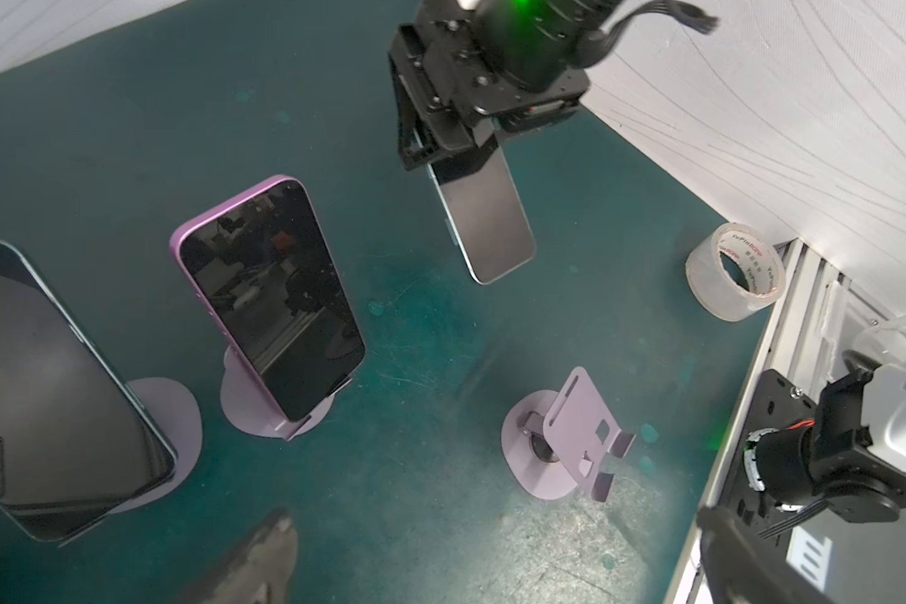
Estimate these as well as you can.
Operator: From the camera's spot, on which side of the purple phone @ (268,300) should I tell someone to look for the blue phone @ (17,384), left or right?
Robot: left
Operator: Which side, left or right, should the arm veer to deliberately nudge the purple phone @ (268,300)?
Robot: left
